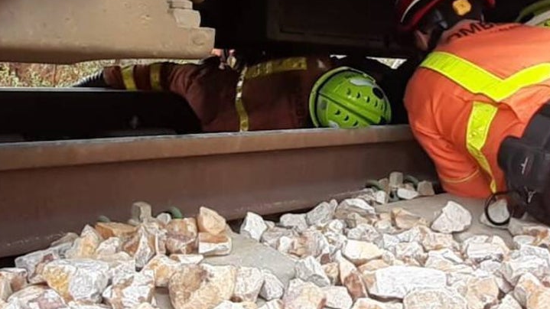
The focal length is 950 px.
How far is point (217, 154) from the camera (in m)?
2.13
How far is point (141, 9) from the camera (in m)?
1.58
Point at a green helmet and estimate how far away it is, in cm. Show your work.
Pixel: (348, 100)
Edge pixels: (310, 95), (389, 105)
Size in the image = √((389 - 310)² + (105 - 95)²) = 80 px
Real size ≈ 22.2 cm
Depth = focal length · real size / size in the image = 950 · 22.2 / 80 = 263.6 cm
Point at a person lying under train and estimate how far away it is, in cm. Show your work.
Pixel: (264, 91)
Edge pixels: (82, 82), (401, 108)
Size in the image = √((401 - 82)² + (108 - 82)²) = 320 px
Real size ≈ 104.7 cm
Depth = focal length · real size / size in the image = 950 · 104.7 / 320 = 310.8 cm
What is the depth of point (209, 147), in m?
2.09
